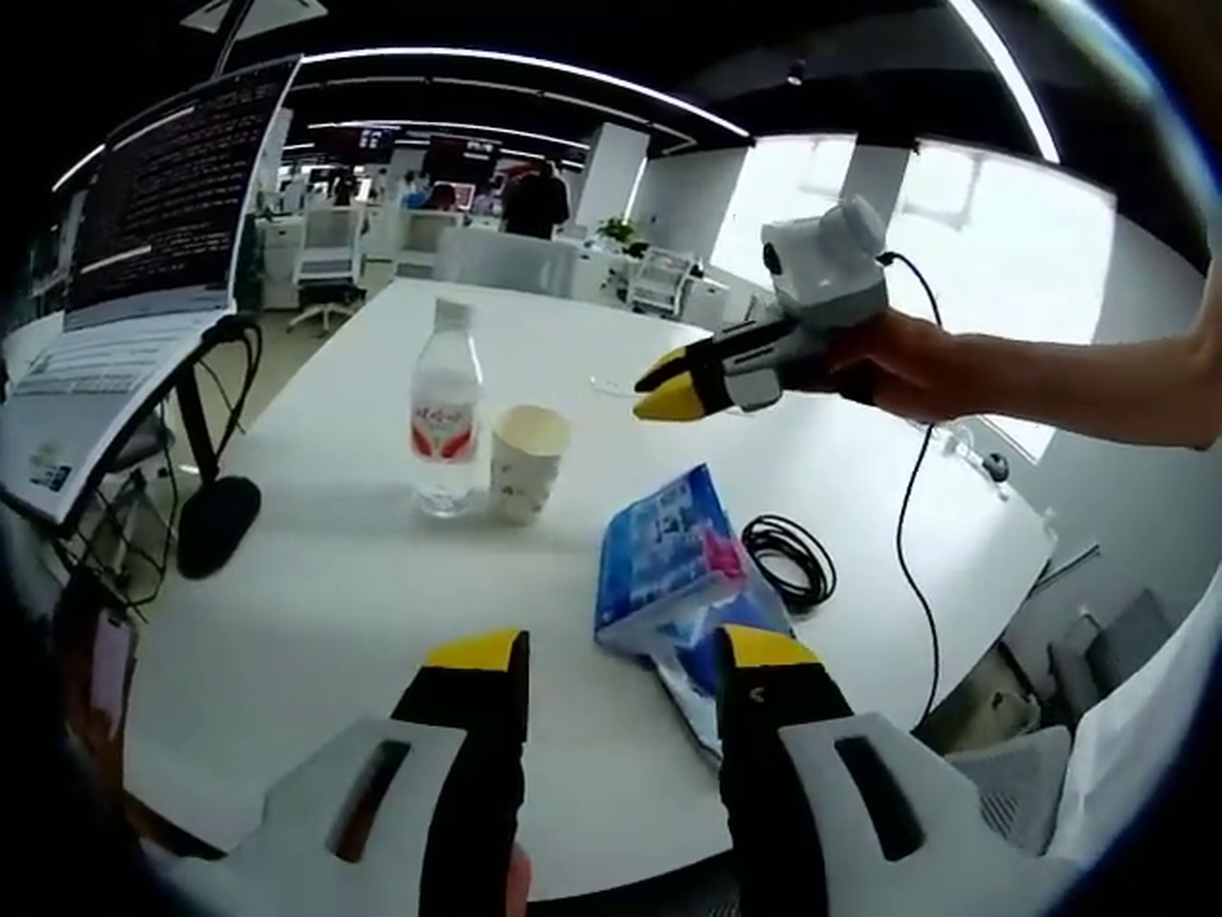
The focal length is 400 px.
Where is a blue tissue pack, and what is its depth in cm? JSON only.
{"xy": [671, 562], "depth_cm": 25.5}
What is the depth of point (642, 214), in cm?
552.9
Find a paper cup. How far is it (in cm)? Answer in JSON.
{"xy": [529, 461], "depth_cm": 28.4}
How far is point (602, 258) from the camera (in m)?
3.072
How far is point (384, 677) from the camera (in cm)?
18.0
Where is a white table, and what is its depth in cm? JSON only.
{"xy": [346, 593], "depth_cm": 21.3}
